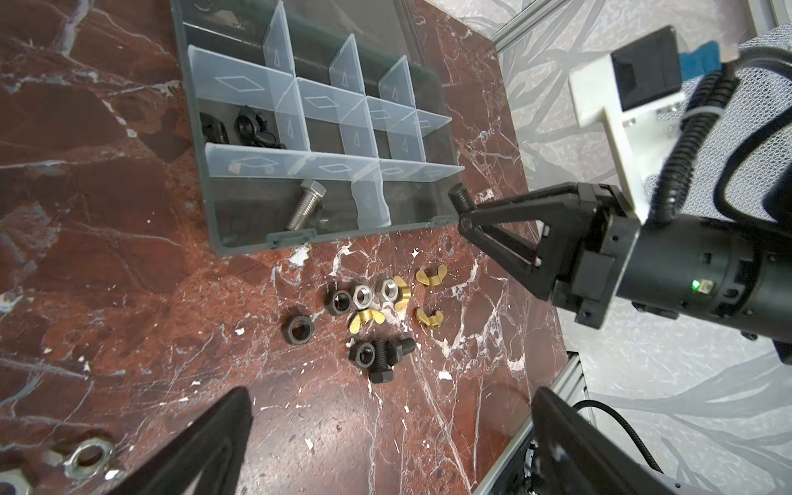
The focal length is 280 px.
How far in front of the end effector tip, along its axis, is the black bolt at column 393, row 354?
About 15.7 cm

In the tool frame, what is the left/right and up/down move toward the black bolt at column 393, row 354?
Right 0.2 cm; down 14.3 cm

